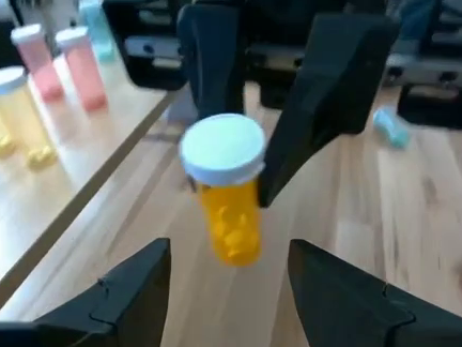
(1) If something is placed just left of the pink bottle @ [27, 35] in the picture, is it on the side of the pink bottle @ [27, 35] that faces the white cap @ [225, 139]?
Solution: no
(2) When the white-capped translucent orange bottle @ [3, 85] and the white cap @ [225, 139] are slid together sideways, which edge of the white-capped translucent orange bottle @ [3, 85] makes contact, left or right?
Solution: right
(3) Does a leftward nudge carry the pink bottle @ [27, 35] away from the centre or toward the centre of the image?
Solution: away from the centre
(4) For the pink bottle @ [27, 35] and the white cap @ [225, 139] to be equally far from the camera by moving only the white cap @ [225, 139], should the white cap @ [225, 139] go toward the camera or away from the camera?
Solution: away from the camera
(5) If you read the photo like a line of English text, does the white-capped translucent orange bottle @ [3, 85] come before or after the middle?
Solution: before
